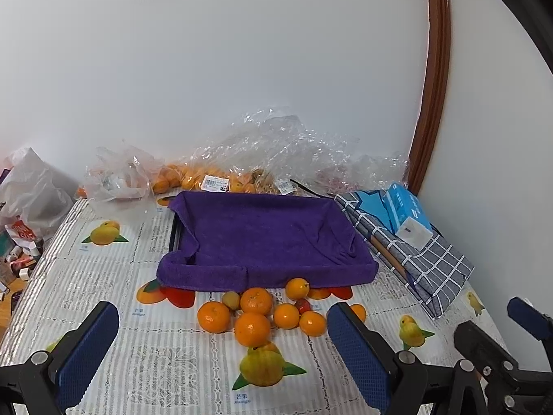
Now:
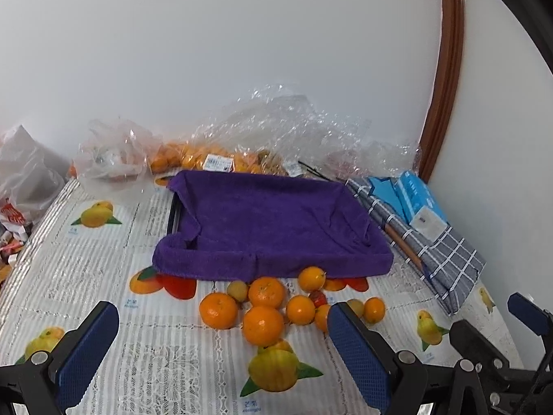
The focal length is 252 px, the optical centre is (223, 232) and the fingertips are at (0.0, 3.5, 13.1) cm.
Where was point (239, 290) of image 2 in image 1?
[232, 300]
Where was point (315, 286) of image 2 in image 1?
[300, 295]
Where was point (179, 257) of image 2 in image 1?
[179, 272]
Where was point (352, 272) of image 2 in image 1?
[337, 281]
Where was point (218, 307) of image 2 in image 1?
[213, 313]
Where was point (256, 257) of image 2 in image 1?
[247, 270]
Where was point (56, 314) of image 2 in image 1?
[72, 322]
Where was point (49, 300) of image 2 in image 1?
[65, 310]
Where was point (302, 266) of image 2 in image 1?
[289, 277]
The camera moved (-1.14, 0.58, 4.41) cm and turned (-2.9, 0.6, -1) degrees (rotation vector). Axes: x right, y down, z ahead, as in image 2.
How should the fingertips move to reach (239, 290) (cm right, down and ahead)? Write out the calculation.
Same point in image 1: (232, 300)
Lens distortion: small
With the camera's turn undone = (232, 300) rotated by (2.9, -0.6, 1) degrees = (228, 287)
Parallax in x = 228 - 239 = -11 px
Pixels from centre = 228 - 223 = 5 px
Depth = (focal length × move right - pixels from centre × move ahead) / parallax = (252 × (-1.14) - 5 × 4.41) / (-11) = (-287.28 - 22.05) / (-11) = -309.33 / (-11) = 28.1 cm
Right of the camera = (x - centre x) × depth / focal length = (239 - 223) × 28.1 / 252 = 1.8 cm
Down from the camera = (y - centre y) × depth / focal length = (290 - 232) × 28.1 / 252 = 6.5 cm
Offset = (right, down, depth) - fingertips = (1.8, 6.5, 28.1) - (0.0, 3.5, 13.1) = (1.8, 3.0, 15.0) cm
Is that point where the fingertips would close? no
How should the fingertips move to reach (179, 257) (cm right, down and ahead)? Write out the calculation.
Same point in image 1: (179, 272)
Lens distortion: small
With the camera's turn undone = (179, 272) rotated by (2.9, -0.6, 1) degrees = (176, 258)
Parallax in x = 176 - 179 = -3 px, too small to triangulate
Depth by eye ≈ 29.1 cm
Right of the camera ≈ -5.2 cm
Down from the camera ≈ 3.0 cm
Offset = (right, down, depth) - fingertips = (-5.2, 3.0, 29.1) - (0.0, 3.5, 13.1) = (-5.2, -0.5, 16.0) cm
Is that point where the fingertips would close? no
